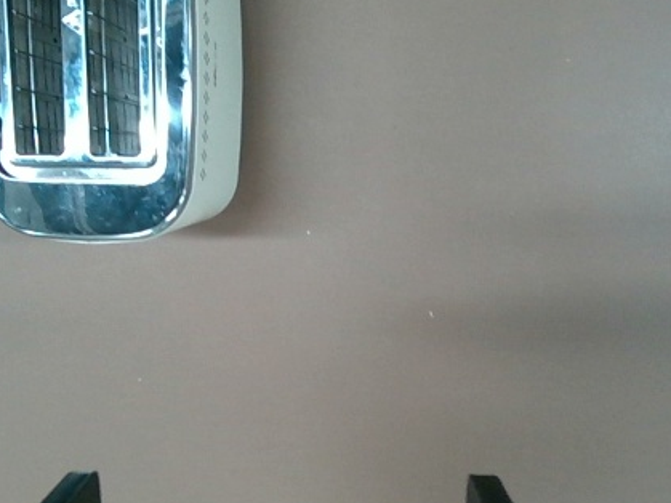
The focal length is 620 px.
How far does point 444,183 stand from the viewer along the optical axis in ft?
1.869

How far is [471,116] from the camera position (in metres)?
0.562

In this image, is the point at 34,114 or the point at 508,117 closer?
the point at 34,114

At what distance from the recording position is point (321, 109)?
56.8 centimetres

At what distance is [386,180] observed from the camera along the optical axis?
22.53 inches

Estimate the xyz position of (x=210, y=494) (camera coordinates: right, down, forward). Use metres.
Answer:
(-0.128, 0.248, 0.620)

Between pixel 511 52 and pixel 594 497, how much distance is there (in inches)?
16.87

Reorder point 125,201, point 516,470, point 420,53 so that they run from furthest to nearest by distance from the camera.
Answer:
point 516,470 > point 420,53 > point 125,201

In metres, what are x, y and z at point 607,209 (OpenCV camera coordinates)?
(0.245, -0.038, 0.565)

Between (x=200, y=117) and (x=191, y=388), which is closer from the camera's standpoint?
(x=200, y=117)

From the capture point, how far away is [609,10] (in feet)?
1.790

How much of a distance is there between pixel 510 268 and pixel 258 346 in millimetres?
249

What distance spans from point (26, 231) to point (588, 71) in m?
0.475

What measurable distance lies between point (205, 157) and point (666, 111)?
15.85 inches

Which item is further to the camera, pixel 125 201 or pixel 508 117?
pixel 508 117

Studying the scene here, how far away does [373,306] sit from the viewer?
23.12 inches

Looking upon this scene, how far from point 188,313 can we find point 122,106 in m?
0.223

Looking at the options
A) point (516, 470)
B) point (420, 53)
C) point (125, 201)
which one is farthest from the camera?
point (516, 470)

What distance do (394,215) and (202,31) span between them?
0.242m

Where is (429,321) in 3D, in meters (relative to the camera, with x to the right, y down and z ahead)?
(0.089, 0.066, 0.586)

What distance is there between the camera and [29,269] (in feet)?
1.974

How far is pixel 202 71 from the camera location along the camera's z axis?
418 millimetres

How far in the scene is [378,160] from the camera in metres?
0.571
